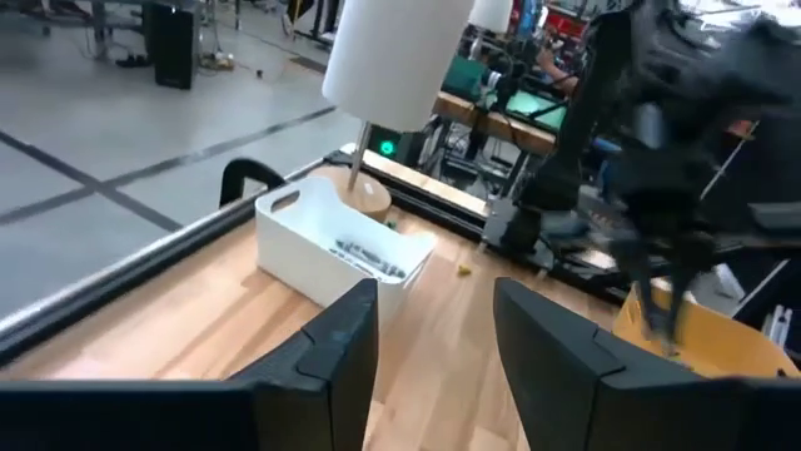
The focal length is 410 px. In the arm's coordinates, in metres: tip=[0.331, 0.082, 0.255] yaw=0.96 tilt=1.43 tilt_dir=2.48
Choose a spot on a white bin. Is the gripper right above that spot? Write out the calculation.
White bin: at (298, 251)
Where the gripper would land: below the picture
Error right in the picture ~ -0.072 m
Error up in the picture ~ 0.291 m
Picture right, in the arm's axes = (cos(yaw), sin(yaw)) = (cos(0.96), sin(0.96)) = (0.574, 0.819)
Picture up, in the arm's axes = (-sin(yaw), cos(yaw)) = (-0.819, 0.574)
Move = error right * picture right + error up * picture up = -0.072 * (0.574, 0.819) + 0.291 * (-0.819, 0.574) = (-0.280, 0.108) m
Goal = tip + move = (0.331, 0.082) + (-0.280, 0.108) = (0.051, 0.190) m
Distance to move = sqrt((-0.280)**2 + 0.108**2) = 0.300 m
Lined up (within 0.02 m)? 0.300 >= 0.02, so no
